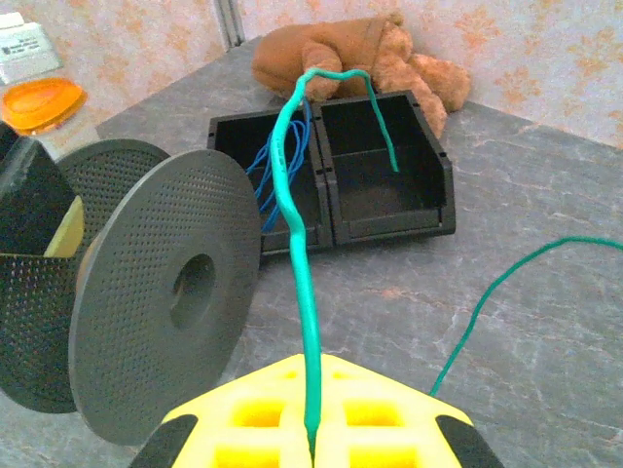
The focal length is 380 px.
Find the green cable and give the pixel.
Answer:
[296,244]

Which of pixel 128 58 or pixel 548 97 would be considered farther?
pixel 128 58

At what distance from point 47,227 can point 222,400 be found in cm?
16.9

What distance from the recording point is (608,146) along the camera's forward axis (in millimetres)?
473

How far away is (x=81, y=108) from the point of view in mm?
476

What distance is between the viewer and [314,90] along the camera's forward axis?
46.9cm

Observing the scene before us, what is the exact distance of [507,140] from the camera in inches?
19.56

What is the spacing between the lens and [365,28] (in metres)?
0.48

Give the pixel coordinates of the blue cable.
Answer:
(304, 133)

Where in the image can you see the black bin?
[388,226]

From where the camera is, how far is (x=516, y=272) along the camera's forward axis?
1.217 feet

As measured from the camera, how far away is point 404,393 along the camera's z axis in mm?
71

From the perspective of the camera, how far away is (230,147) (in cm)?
46.5

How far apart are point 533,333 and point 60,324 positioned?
358 millimetres

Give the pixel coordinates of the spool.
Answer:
(161, 303)

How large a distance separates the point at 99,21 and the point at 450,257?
654 mm

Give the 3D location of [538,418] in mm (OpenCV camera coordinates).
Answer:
(171, 144, 288)

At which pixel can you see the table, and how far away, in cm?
(546,195), 43.1 cm

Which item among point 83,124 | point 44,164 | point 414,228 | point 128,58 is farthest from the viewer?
point 128,58

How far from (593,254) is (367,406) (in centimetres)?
40.4

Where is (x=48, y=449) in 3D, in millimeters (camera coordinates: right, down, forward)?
(-216, 177, 306)

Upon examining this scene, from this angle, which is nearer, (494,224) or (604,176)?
(494,224)
